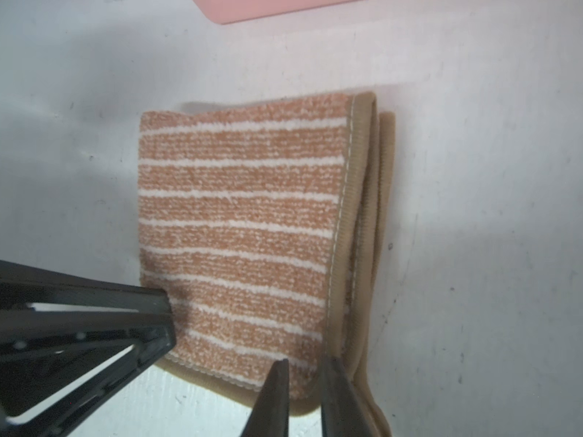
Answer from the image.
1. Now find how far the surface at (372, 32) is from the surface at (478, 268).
11.1 cm
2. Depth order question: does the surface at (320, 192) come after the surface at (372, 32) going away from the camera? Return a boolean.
False
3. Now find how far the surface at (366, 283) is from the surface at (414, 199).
4.2 cm
